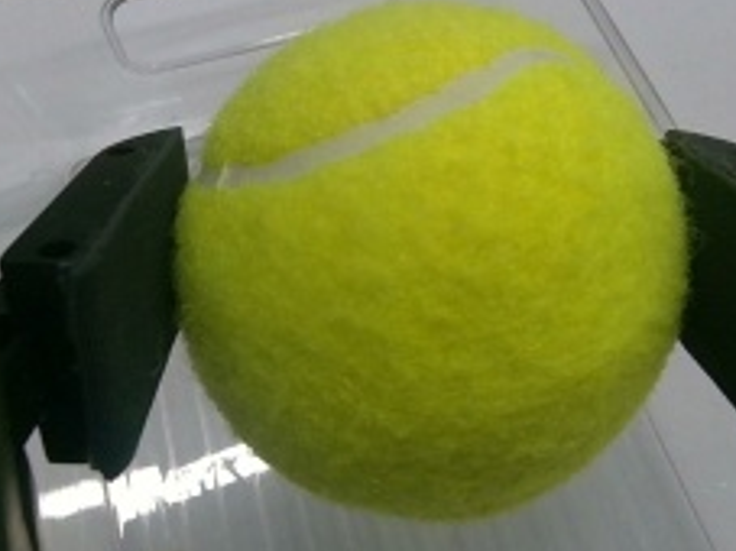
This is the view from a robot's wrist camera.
<question>How far is the point at (79, 163) from me, looking through this camera, in inches? Number only.</question>
<answer>9.5</answer>
<question>Depth of the point at (504, 209) from the viewer, in inches? Number only.</question>
<answer>2.4</answer>
<question>Estimate the true distance between the point at (607, 234) and the point at (504, 209). I need it in inches. Number only.</question>
<answer>0.5</answer>
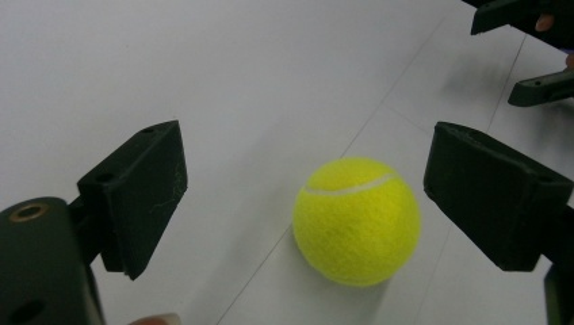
<question>How far is the point at (317, 73) from me, looking through this camera, in inches? Number only.</question>
<answer>10.3</answer>
<question>Depth of the point at (352, 48) from the viewer, in inches? Number only.</question>
<answer>11.4</answer>
<question>Estimate the true distance between the point at (287, 157) and the point at (142, 245). I need it in inches. Number only.</question>
<answer>5.6</answer>
